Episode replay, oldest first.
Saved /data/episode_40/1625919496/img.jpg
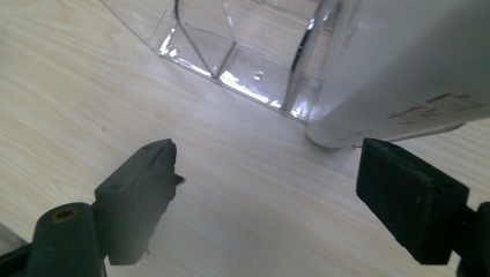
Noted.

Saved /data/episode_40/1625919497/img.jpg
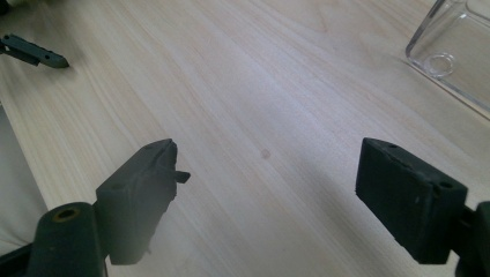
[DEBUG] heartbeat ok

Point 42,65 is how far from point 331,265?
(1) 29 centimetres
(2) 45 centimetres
1
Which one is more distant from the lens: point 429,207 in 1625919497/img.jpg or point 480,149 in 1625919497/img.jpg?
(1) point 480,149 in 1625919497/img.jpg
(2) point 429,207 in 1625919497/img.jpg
1
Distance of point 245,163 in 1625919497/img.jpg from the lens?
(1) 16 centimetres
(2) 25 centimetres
1
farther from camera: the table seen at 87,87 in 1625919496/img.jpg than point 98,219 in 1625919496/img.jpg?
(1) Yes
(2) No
1
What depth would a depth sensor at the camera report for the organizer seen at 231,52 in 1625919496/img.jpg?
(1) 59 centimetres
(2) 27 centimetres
2
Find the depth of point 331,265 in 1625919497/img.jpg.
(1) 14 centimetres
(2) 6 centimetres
1
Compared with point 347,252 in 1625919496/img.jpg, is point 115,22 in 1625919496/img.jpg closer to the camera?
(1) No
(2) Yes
1
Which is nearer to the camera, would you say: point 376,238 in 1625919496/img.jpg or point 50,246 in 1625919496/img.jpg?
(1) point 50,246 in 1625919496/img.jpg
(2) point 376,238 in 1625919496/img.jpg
1
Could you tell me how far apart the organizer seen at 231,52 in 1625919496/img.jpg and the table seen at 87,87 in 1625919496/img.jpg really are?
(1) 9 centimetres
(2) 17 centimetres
2
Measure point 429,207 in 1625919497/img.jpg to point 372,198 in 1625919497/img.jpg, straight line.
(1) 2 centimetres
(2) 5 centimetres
1
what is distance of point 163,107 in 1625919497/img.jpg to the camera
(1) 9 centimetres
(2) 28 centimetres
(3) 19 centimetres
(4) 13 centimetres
3
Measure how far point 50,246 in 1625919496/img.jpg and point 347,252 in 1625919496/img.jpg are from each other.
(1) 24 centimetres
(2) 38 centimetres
1
